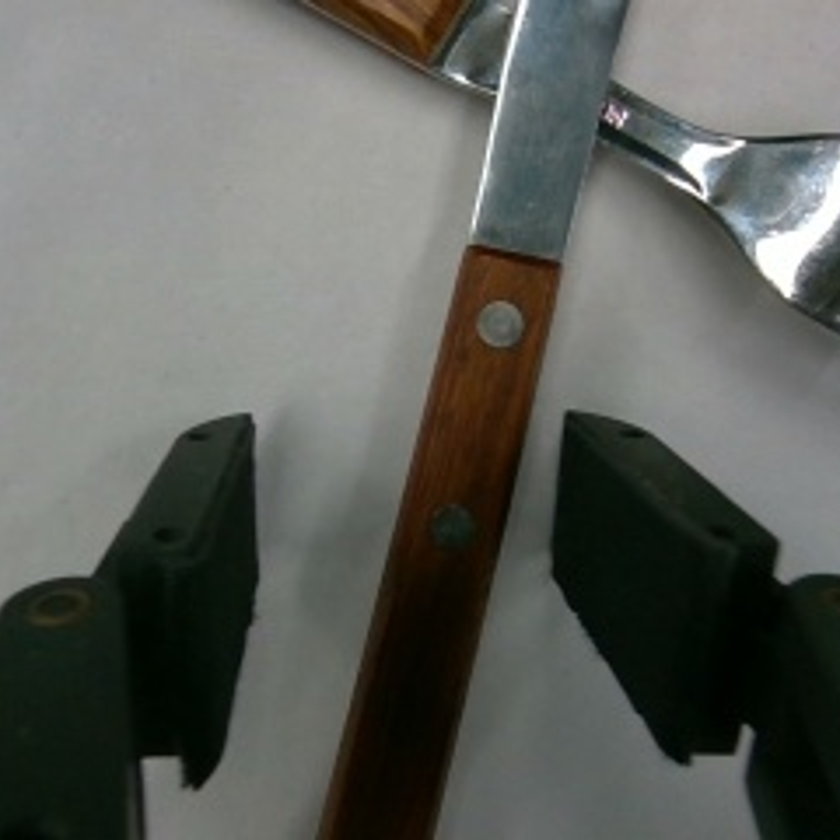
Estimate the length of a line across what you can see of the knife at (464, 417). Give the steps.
Real size ~ 1.2 cm
Opposite edges: (424, 408), (523, 431)
Size in pixels = sqrt((523 - 424)**2 + (431 - 408)**2) = 102 px
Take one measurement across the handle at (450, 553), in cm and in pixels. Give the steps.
Real size ~ 1.2 cm
Opposite edges: (392, 539), (490, 564)
Size in pixels = sqrt((490 - 392)**2 + (564 - 539)**2) = 101 px
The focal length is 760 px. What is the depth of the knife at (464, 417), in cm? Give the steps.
Depth = focal length * real size / size in pixels = 760 * 1.2 / 102 = 8.9 cm
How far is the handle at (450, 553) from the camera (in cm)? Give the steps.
Depth = focal length * real size / size in pixels = 760 * 1.2 / 101 = 9.0 cm
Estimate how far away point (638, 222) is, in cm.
10.8
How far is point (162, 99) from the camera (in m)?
0.112
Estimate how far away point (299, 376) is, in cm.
11.3
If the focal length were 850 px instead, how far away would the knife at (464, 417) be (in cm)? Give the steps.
Depth = focal length * real size / size in pixels = 850 * 1.2 / 102 = 10.0 cm
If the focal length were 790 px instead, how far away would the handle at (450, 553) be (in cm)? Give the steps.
Depth = focal length * real size / size in pixels = 790 * 1.2 / 101 = 9.4 cm
